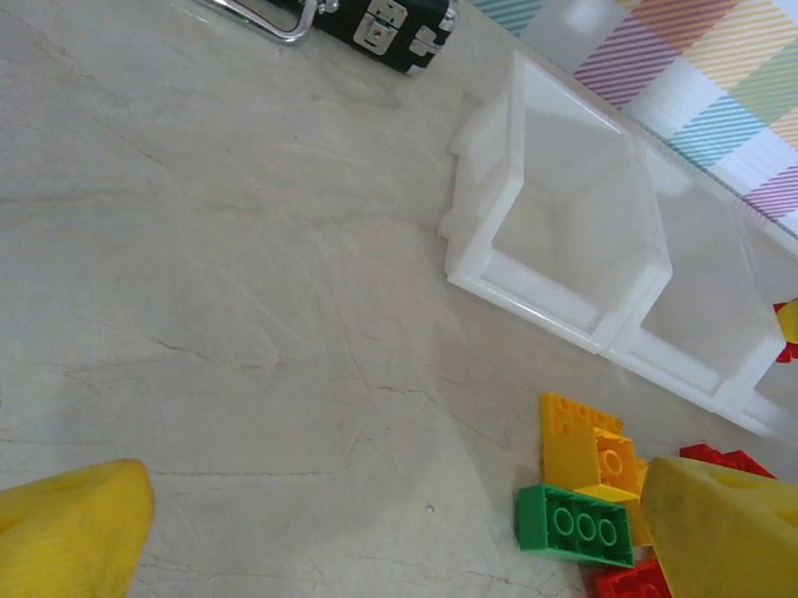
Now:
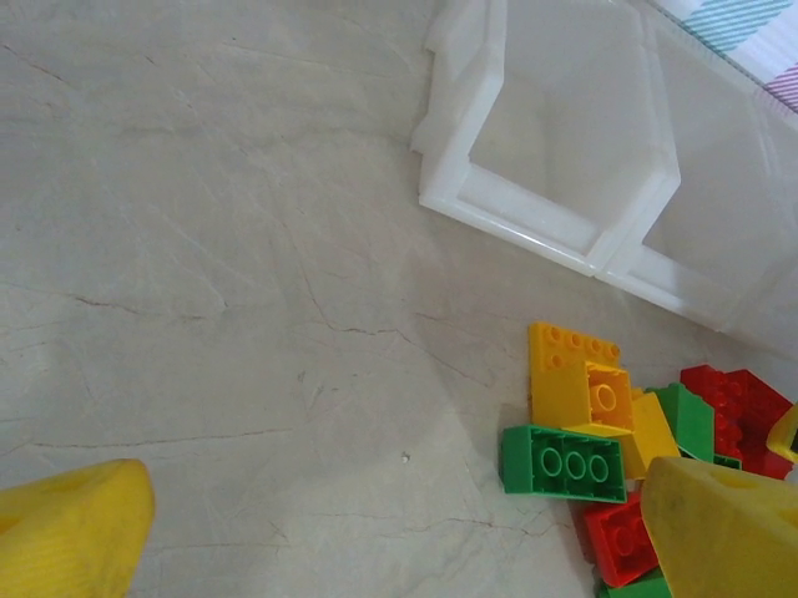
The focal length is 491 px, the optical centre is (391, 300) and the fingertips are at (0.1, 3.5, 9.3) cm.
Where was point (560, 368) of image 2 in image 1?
[570, 435]
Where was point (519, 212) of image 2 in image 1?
[533, 293]
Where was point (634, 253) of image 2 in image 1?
[633, 334]
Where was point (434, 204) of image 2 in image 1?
[460, 282]
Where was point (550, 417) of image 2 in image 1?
[562, 479]
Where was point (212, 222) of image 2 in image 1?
[272, 286]
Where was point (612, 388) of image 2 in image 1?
[618, 454]
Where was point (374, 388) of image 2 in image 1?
[403, 441]
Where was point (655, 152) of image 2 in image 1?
[649, 248]
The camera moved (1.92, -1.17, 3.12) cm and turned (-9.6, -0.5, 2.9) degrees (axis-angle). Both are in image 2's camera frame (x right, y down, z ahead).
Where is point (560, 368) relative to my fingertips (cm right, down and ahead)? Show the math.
Same point in image 1: (570, 435)
Lens distortion: small
With the camera's turn undone = (570, 435) rotated by (9.6, 0.5, -2.9) degrees = (574, 341)
Shift in y = 341 − 368 = -27 px
Pixels from centre = 341 − 300 = 41 px
Depth = (focal length × move down − pixels from centre × move ahead) ÷ shift = (491 × (-1.17) − 41 × 3.12) ÷ (-27) = (-574.47 − 127.92) ÷ (-27) = -702.39 ÷ (-27) = 26.0 cm
Right of the camera = (x − centre x) × depth ÷ focal length = (560 − 391) × 26.0 ÷ 491 = 8.9 cm
Down from the camera = (y − centre y) × depth ÷ focal length = (368 − 300) × 26.0 ÷ 491 = 3.6 cm
From the fingertips = (right, down, depth) − fingertips = (8.9, 3.6, 26.0) − (0.1, 3.5, 9.3) = (8.8, 0.1, 16.7) cm
Is that point where the fingertips would close? no
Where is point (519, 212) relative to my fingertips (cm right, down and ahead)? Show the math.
Same point in image 1: (533, 293)
Lens distortion: small
With the camera's turn undone = (533, 293) rotated by (9.6, 0.5, -2.9) degrees = (538, 202)
Shift in x = 538 − 519 = 19 px
Pixels from centre = 538 − 391 = 147 px
Depth = (focal length × move right − pixels from centre × move ahead) ÷ shift = (491 × 1.92 − 147 × 3.12) ÷ 19 = (942.72 − 458.64) ÷ 19 = 484.08 ÷ 19 = 25.5 cm
Right of the camera = (x − centre x) × depth ÷ focal length = (519 − 391) × 25.5 ÷ 491 = 6.6 cm
Down from the camera = (y − centre y) × depth ÷ focal length = (212 − 300) × 25.5 ÷ 491 = -4.6 cm
From the fingertips = (right, down, depth) − fingertips = (6.6, -4.6, 25.5) − (0.1, 3.5, 9.3) = (6.5, -8.1, 16.2) cm
Is that point where the fingertips would close? no
